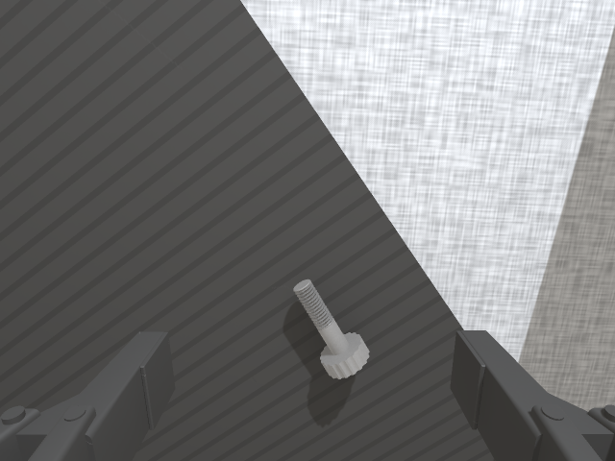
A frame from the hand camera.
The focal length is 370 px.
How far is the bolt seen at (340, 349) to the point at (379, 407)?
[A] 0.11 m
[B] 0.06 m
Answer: B
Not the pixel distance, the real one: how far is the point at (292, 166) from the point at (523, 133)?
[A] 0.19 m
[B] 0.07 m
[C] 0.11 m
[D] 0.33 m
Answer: C
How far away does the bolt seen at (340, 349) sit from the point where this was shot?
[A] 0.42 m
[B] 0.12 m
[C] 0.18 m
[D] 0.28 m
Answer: C
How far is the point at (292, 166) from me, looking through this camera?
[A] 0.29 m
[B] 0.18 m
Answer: B
